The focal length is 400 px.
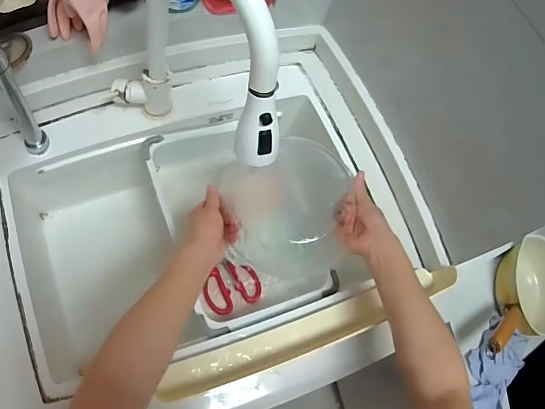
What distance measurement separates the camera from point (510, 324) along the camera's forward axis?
1.831ft

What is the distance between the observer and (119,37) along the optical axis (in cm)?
59.5

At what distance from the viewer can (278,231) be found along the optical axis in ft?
2.34

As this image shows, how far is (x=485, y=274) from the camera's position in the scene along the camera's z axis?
681 mm

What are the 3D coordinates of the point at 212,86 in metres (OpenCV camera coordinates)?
(-0.099, -0.212, 0.694)

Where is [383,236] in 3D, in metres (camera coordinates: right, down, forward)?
(0.148, 0.039, 0.520)

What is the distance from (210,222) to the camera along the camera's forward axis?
0.52 m

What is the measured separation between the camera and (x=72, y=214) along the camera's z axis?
0.72 m

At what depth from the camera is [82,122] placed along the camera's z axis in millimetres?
616

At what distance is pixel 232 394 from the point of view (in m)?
0.52

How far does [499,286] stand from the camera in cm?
69.1

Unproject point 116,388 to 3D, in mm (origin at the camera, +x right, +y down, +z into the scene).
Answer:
(-128, 158, 298)
